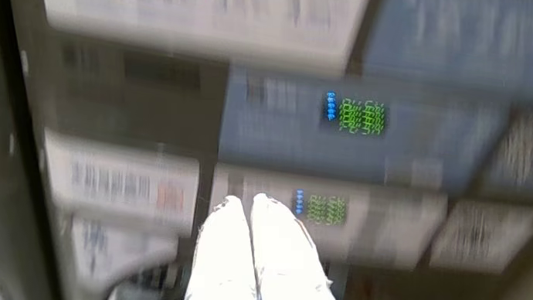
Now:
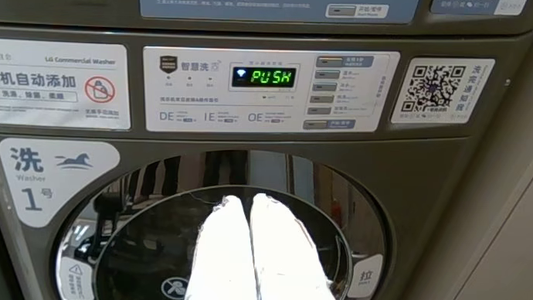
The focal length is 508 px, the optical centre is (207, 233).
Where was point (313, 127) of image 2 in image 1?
[357, 250]
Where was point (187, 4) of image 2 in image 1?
[261, 148]
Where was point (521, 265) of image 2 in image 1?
out of view
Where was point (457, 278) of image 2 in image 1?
out of view
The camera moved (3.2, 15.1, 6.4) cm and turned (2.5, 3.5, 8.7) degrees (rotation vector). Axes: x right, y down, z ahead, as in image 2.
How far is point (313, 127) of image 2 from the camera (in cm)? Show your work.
In image 1: (357, 250)
Lens distortion: small
Without the rotation = (357, 250) rotated by (-2.5, -3.5, -8.7) degrees = (327, 251)
Disparity in y = 251 - 127 = 124 px
Pixels from centre = 251 - 233 = 18 px
Depth = (focal length × move down - pixels from centre × move ahead) / disparity = (508 × 15.1 - 18 × 6.4) / 124 = (7670.8 - 115.2) / 124 = 7555.6 / 124 = 60.9 cm
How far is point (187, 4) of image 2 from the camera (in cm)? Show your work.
In image 1: (261, 148)
Lens distortion: small
Without the rotation = (261, 148) rotated by (-2.5, -3.5, -8.7) degrees = (218, 166)
Disparity in y = 166 - 4 = 162 px
Pixels from centre = 166 - 233 = -67 px
Depth = (focal length × move down - pixels from centre × move ahead) / disparity = (508 × 15.1 - (-67) × 6.4) / 162 = (7670.8 - (-428.8)) / 162 = 8099.6 / 162 = 50.0 cm
